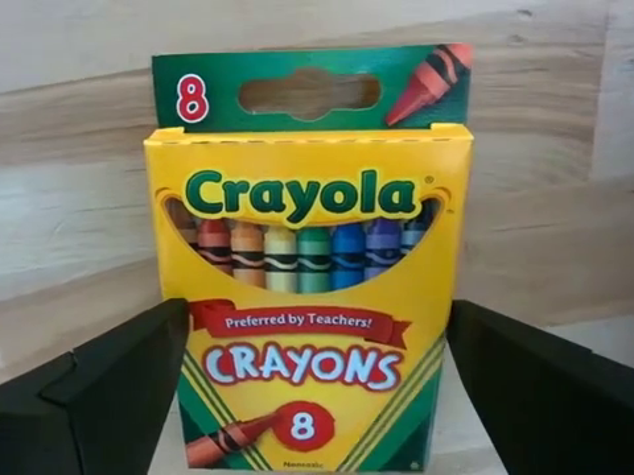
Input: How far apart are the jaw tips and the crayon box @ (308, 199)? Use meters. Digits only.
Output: 0.032
